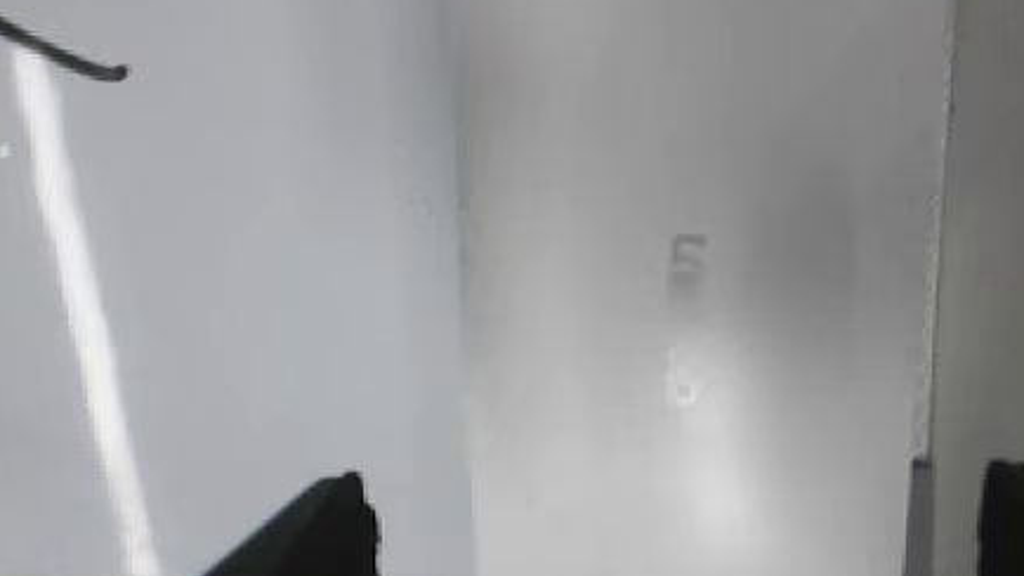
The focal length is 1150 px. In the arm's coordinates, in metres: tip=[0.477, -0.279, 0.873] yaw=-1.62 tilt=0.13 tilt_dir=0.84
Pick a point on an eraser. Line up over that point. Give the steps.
Eraser: pixel (690, 253)
Spot straight below the gripper: (693, 401)
Error right in the picture ~ -0.001 m
Error up in the picture ~ 0.020 m
Picture right, in the arm's axes = (cos(yaw), sin(yaw)) = (cos(-1.62), sin(-1.62)) = (-0.049, -0.999)
Picture up, in the arm's axes = (-sin(yaw), cos(yaw)) = (0.999, -0.049)
Move = error right * picture right + error up * picture up = -0.001 * (-0.049, -0.999) + 0.020 * (0.999, -0.049) = (0.020, 0.000) m
New position = tip + move = (0.477, -0.279) + (0.020, 0.000) = (0.497, -0.279) m
Length of the move = sqrt(0.020**2 + 0.000**2) = 0.02000 m
Lined up before the move (within 0.02 m)? 0.02000 >= 0.02, so no
